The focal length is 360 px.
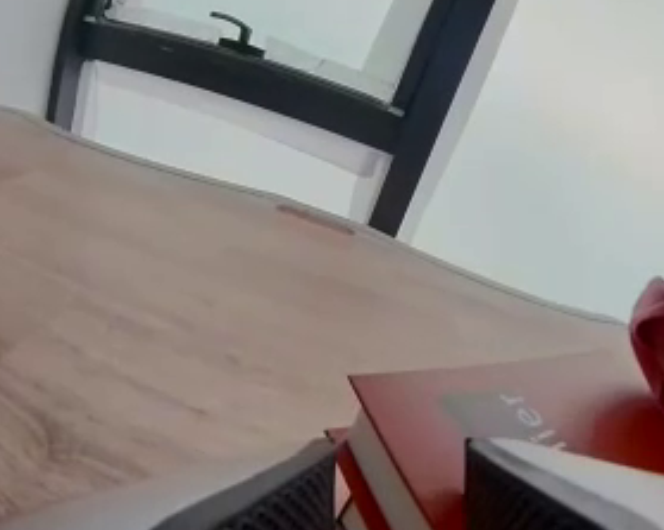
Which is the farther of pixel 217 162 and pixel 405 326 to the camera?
pixel 217 162

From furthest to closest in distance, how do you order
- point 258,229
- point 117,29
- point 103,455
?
point 117,29
point 258,229
point 103,455

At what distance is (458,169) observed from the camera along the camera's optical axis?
0.854m

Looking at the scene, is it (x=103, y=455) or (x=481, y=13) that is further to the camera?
(x=481, y=13)

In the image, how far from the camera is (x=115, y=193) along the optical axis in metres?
0.387

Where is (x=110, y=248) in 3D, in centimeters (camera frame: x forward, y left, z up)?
(28.9, 18.6, 1.4)

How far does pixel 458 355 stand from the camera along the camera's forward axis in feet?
0.978

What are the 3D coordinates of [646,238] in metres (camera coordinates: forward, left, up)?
(0.817, -0.925, 0.081)

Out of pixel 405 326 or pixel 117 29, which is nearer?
pixel 405 326

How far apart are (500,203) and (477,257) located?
165mm

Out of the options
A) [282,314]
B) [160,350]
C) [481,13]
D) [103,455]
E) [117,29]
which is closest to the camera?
[103,455]

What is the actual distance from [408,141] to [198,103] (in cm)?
52.5

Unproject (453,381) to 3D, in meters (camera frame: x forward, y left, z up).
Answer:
(0.136, -0.048, -0.048)

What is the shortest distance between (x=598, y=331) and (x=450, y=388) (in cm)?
50.1

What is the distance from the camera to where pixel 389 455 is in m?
0.116

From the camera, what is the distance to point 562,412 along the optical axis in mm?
127

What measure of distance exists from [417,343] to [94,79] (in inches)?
42.47

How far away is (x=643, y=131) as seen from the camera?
0.718 m

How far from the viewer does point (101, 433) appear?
149 mm

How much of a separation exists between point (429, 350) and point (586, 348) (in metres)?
0.277

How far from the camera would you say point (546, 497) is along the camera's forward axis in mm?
56

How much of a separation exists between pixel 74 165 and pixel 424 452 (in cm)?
51.3

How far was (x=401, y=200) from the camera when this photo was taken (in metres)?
0.806
